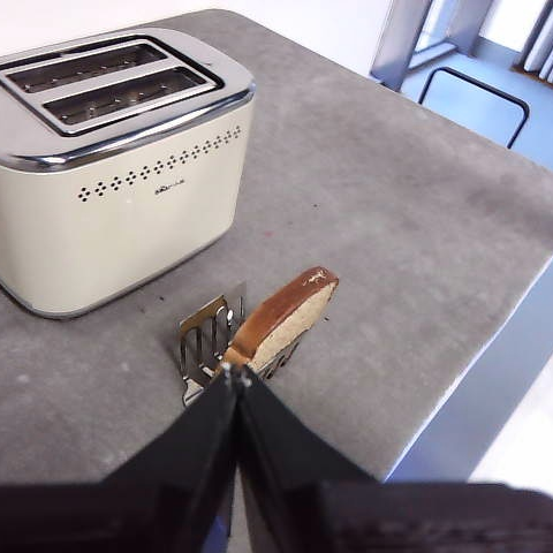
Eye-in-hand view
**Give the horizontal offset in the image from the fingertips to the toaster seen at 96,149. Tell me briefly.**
That's 9.7 centimetres left.

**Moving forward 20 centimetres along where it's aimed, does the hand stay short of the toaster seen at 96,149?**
Yep

